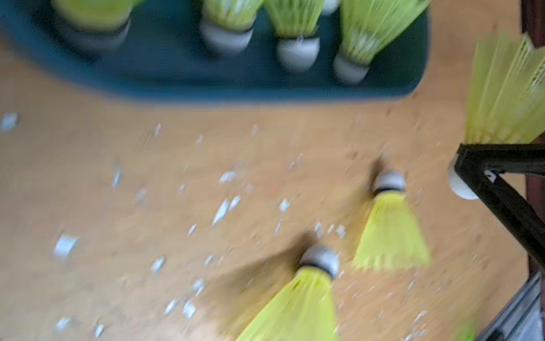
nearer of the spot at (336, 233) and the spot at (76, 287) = The spot at (76, 287).
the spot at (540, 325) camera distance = 62.5cm.
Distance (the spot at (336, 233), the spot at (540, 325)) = 61.7cm.
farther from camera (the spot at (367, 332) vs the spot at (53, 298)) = The spot at (367, 332).
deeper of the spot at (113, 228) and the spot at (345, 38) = The spot at (345, 38).
